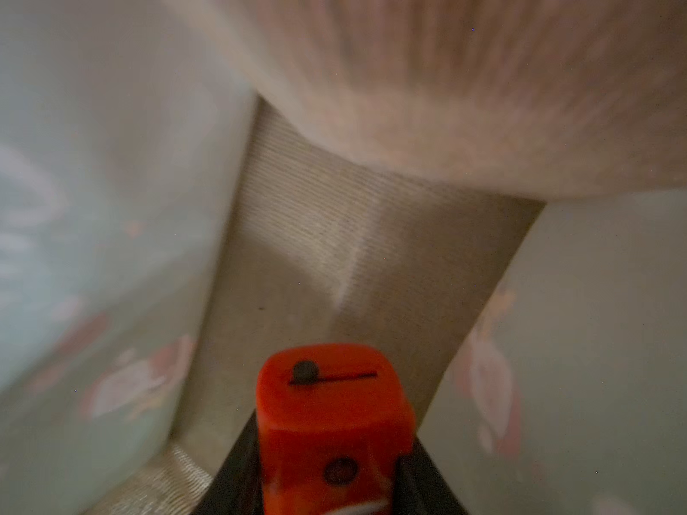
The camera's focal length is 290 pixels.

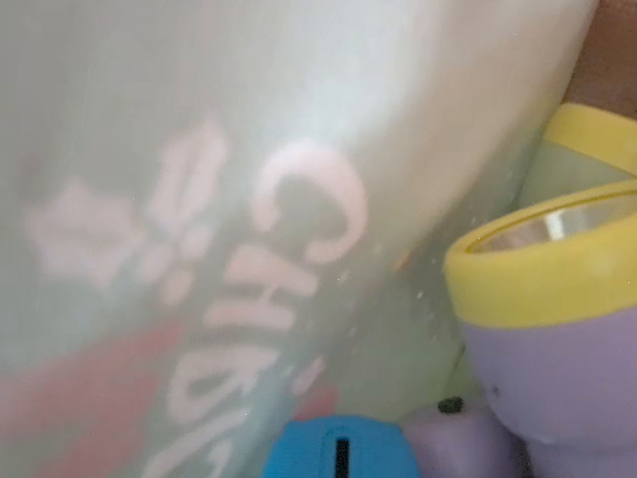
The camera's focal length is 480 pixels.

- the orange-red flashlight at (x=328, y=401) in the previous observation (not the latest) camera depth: 2.7 inches.
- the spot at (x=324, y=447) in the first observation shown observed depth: 2.6 inches.
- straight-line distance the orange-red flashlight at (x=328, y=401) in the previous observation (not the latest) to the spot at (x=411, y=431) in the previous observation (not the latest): 0.8 inches.
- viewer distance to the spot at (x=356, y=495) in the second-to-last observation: 2.8 inches.
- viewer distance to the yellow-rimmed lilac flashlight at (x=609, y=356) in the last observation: 2.7 inches.
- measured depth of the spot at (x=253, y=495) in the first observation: 2.8 inches.
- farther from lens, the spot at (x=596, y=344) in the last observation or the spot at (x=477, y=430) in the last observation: The spot at (x=477, y=430) in the last observation.
